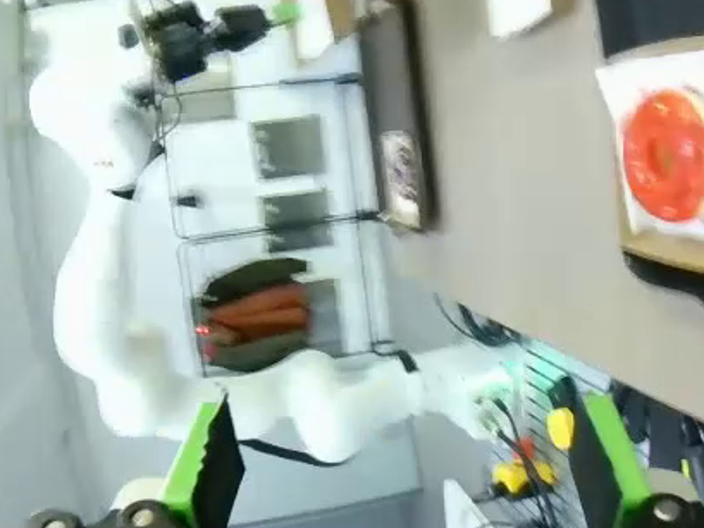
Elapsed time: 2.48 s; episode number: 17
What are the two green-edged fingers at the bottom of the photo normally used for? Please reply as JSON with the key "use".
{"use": "gripping and holding objects"}
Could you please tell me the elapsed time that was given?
2.48 s
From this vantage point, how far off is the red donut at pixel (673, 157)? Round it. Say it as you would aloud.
Fifteen inches.
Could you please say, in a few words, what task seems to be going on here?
Possibly robotic handling of a donut
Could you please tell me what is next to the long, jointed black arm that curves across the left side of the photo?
The long, jointed arm on the left is actually white, not black, and there are shelves behind it.
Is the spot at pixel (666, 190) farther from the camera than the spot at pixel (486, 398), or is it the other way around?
The spot at pixel (486, 398).
